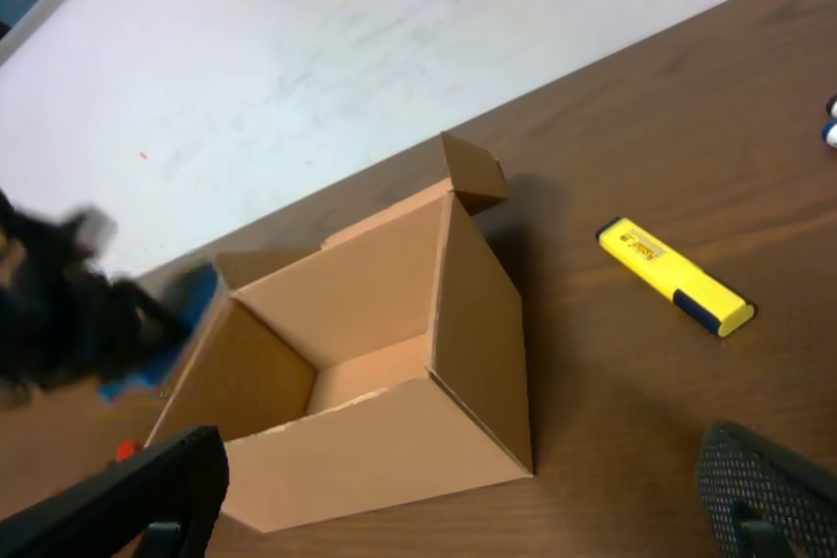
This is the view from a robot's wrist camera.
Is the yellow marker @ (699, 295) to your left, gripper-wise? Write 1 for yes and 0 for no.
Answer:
0
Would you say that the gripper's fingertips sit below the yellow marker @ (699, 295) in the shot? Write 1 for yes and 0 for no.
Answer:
1
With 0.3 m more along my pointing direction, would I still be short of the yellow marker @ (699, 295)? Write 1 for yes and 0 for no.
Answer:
0
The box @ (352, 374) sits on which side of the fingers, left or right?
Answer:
Left
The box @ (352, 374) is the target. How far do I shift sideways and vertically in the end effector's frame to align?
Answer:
Left by 0.083 m, down by 0.162 m
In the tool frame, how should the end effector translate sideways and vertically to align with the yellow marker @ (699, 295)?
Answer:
Right by 0.126 m, down by 0.045 m
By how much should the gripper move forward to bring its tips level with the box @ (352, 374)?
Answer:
0.254 m
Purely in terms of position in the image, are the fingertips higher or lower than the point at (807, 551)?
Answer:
Higher
